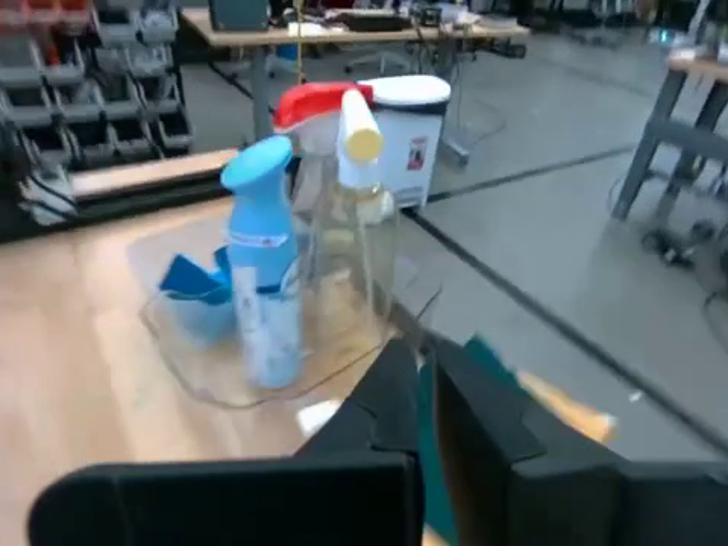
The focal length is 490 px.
Operator: Looking at the blue spray bottle, how wide is it?
[A] 5 centimeters
[B] 9 centimeters
[C] 17 centimeters
Robot: A
Operator: Guess how far the blue spray bottle is from the lens.
[A] 11 centimeters
[B] 39 centimeters
[C] 5 centimeters
[D] 20 centimeters
Robot: B
